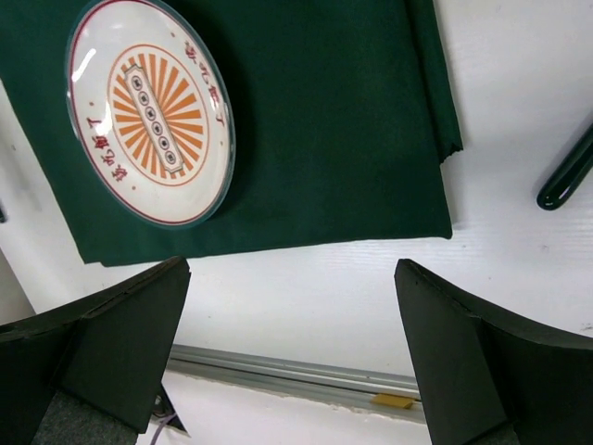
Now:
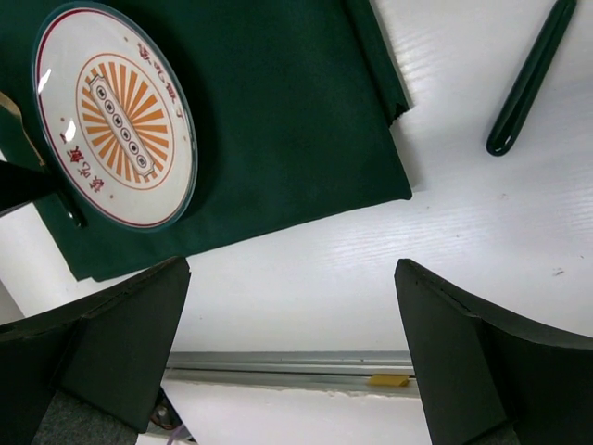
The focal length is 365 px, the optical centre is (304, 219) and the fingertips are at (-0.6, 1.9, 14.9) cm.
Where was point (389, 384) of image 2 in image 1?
[394, 405]
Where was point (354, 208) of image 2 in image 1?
[390, 237]
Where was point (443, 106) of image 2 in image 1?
[498, 151]
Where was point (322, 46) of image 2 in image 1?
[383, 75]
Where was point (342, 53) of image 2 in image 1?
[405, 87]
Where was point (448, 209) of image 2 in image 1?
[485, 252]
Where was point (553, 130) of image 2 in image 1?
out of view
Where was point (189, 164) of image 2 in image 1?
[223, 169]
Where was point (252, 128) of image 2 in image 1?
[294, 143]
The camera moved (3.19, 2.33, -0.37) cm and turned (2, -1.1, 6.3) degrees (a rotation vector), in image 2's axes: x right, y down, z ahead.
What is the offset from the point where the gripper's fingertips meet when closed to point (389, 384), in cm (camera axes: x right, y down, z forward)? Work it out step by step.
Same point in image 1: (394, 405)
Lens distortion: small
Corrected for the turn = (394, 405) rotated by (-2, 1.1, -6.3) degrees = (424, 411)
Shift in x = 424 - 389 = 35 px
Pixels from centre = 424 - 304 = 120 px
Depth = (focal length · move right - pixels from centre · move ahead) / shift = (365 · 3.19 - 120 · (-0.37)) / 35 = (1164.35 - (-44.4)) / 35 = 1208.75 / 35 = 34.5 cm
Right of the camera = (x - centre x) · depth / focal length = (389 - 304) · 34.5 / 365 = 8.0 cm
Down from the camera = (y - centre y) · depth / focal length = (384 - 219) · 34.5 / 365 = 15.6 cm
Offset = (right, down, depth) - fingertips = (8.0, 15.6, 34.5) - (-0.6, 1.9, 14.9) = (8.6, 13.7, 19.6) cm
Would closing now pinch that exact spot? no
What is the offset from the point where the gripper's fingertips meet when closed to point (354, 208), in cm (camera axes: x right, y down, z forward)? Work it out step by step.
Same point in image 1: (390, 237)
Lens distortion: small
Corrected for the turn = (390, 237) rotated by (-2, 1.1, -6.3) degrees = (400, 240)
Shift in x = 400 - 354 = 46 px
Pixels from centre = 400 - 304 = 96 px
Depth = (focal length · move right - pixels from centre · move ahead) / shift = (365 · 3.19 - 96 · (-0.37)) / 46 = (1164.35 - (-35.52)) / 46 = 1199.87 / 46 = 26.1 cm
Right of the camera = (x - centre x) · depth / focal length = (354 - 304) · 26.1 / 365 = 3.6 cm
Down from the camera = (y - centre y) · depth / focal length = (208 - 219) · 26.1 / 365 = -0.8 cm
Offset = (right, down, depth) - fingertips = (3.6, -0.8, 26.1) - (-0.6, 1.9, 14.9) = (4.2, -2.7, 11.2) cm
Would closing now pinch that exact spot? no
